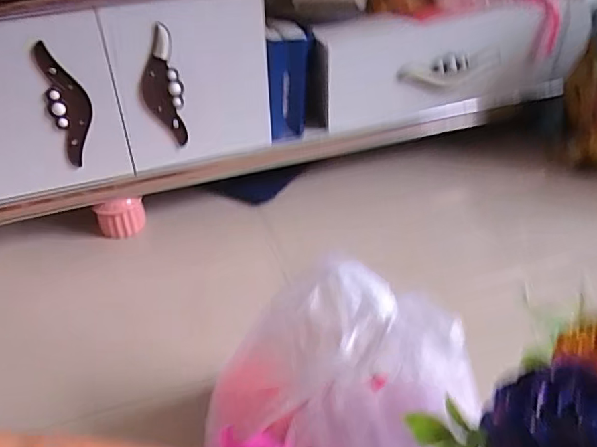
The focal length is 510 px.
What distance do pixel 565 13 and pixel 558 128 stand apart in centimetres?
22.5

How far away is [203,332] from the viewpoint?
1043 mm

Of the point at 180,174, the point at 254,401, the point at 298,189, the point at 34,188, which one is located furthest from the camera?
the point at 298,189

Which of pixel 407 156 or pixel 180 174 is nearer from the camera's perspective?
pixel 180 174

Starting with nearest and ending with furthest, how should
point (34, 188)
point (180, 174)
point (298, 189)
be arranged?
1. point (34, 188)
2. point (180, 174)
3. point (298, 189)

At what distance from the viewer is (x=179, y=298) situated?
1036 millimetres

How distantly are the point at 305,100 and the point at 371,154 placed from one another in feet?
0.64

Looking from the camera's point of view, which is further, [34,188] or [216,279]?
[216,279]

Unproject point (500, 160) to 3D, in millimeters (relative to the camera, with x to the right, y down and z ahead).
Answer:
(428, -138, 1128)

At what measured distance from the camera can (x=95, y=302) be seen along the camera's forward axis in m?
1.00

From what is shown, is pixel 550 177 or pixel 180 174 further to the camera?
pixel 550 177

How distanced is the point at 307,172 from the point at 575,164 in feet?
1.76

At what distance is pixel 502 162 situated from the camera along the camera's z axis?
1.13m

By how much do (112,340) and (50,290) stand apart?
0.16 metres

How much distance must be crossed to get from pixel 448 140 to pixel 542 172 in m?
0.22

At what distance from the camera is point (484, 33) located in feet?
3.23

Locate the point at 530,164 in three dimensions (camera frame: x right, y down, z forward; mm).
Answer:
(490, -129, 1131)

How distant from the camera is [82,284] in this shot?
993mm

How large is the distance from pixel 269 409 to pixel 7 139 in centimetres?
60.9

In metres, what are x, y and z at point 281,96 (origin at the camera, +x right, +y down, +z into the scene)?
(-0.035, -0.236, 0.934)

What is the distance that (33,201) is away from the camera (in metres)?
0.85

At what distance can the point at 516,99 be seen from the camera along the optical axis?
108.6 centimetres

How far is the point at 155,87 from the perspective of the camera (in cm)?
81.8
